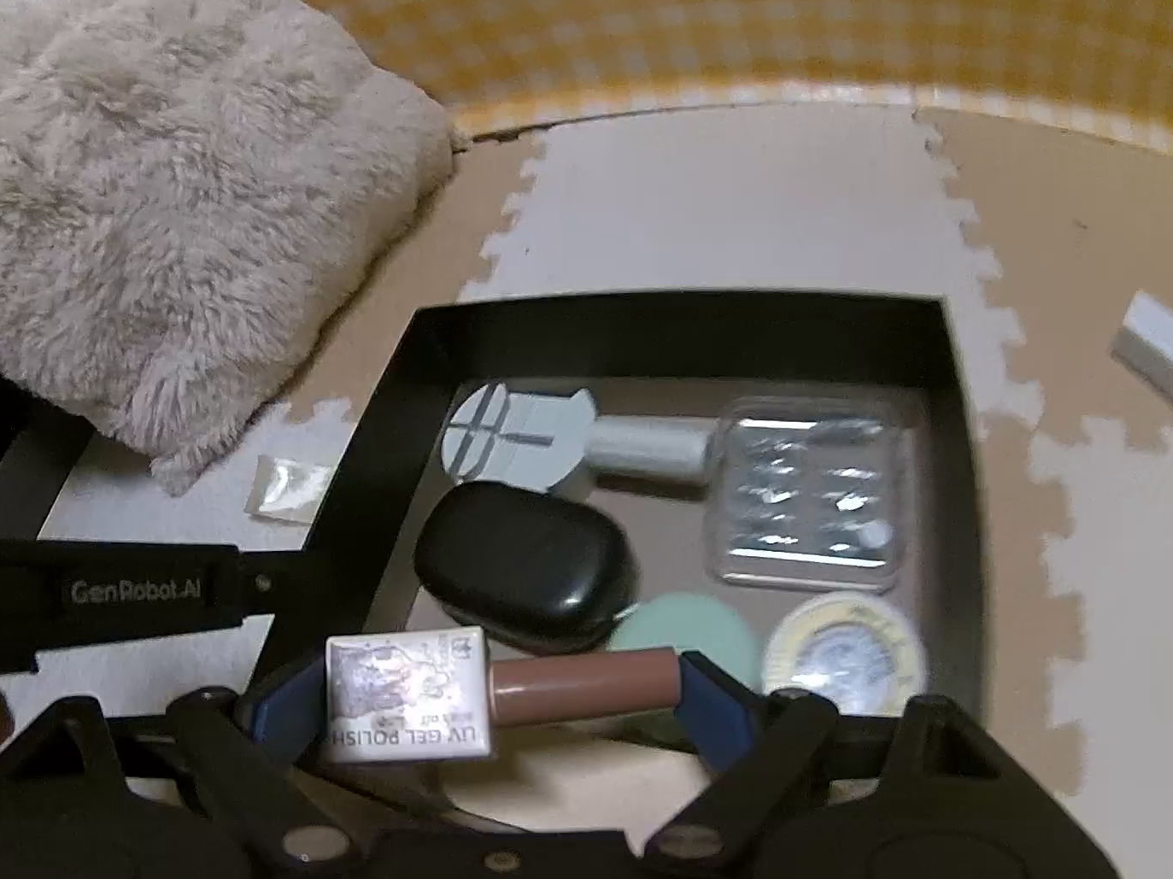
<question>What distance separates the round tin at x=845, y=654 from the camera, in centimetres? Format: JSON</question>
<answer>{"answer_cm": 16.5}</answer>
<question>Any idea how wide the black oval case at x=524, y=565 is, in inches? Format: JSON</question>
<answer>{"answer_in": 2.1}</answer>
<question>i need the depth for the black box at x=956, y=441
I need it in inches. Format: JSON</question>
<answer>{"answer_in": 6.0}</answer>
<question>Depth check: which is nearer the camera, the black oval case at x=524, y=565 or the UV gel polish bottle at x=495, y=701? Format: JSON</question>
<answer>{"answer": "UV gel polish bottle"}</answer>
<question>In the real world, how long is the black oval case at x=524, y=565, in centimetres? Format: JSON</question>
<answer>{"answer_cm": 8.0}</answer>
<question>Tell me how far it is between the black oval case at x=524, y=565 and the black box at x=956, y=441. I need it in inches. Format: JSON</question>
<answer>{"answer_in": 5.6}</answer>
